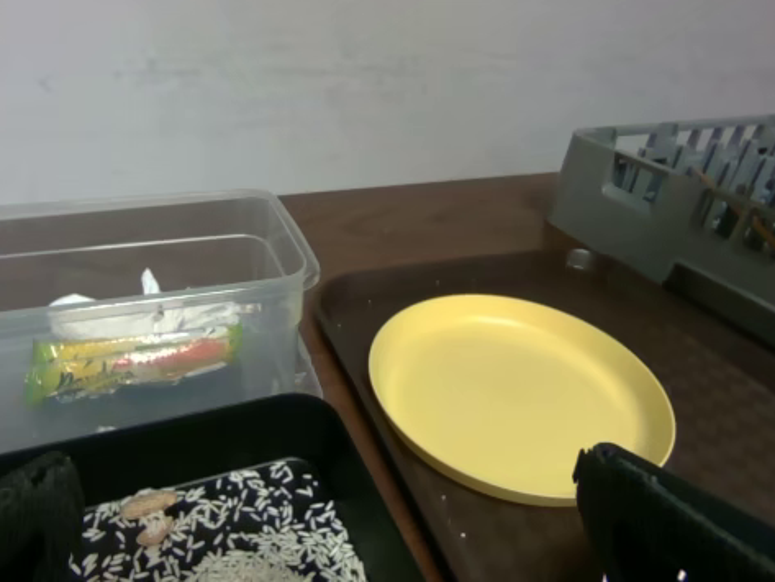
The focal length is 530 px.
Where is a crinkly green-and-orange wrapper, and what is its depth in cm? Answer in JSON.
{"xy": [82, 368], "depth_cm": 25.8}
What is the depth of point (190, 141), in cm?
55.9
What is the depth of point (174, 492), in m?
0.273
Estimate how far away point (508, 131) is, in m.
0.682
